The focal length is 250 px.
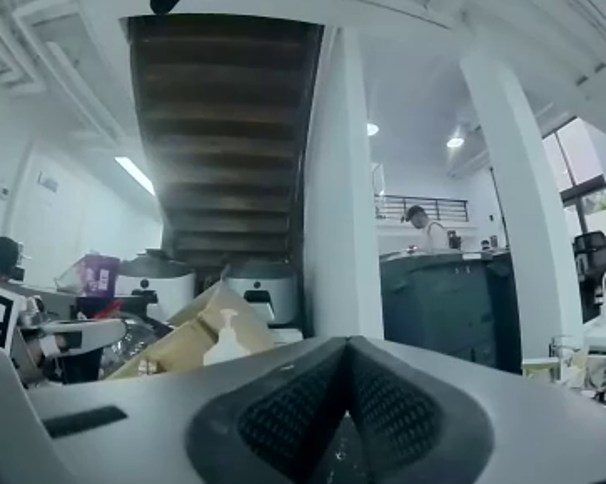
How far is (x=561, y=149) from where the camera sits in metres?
4.08

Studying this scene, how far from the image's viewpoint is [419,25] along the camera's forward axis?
110.0 centimetres

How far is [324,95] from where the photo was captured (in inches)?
64.34

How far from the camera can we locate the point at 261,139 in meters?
2.04

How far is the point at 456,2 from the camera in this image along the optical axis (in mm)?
931

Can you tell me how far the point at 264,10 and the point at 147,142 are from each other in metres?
1.36

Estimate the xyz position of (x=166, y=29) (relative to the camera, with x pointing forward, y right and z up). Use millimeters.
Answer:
(1319, -1010, 1392)

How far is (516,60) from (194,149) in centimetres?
283.5

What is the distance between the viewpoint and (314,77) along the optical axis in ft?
5.51

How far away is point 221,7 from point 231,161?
3.992 feet

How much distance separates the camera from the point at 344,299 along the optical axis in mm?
1079

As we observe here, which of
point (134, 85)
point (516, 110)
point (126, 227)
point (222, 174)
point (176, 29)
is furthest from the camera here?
point (126, 227)

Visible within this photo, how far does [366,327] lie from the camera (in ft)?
2.93

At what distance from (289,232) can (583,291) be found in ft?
10.91

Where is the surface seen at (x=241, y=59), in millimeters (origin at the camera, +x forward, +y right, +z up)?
(1543, -490, 1275)

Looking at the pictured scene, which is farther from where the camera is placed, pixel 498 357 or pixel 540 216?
pixel 498 357

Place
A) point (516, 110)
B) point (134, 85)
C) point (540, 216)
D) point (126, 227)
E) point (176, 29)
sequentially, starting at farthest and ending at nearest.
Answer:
point (126, 227)
point (134, 85)
point (176, 29)
point (516, 110)
point (540, 216)

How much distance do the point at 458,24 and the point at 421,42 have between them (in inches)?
11.83

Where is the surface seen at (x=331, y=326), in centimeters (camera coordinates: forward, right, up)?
(132.8, 14.2, -45.3)

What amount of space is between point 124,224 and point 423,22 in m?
4.37

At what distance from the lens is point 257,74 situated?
1629 millimetres

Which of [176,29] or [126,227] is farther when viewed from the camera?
[126,227]
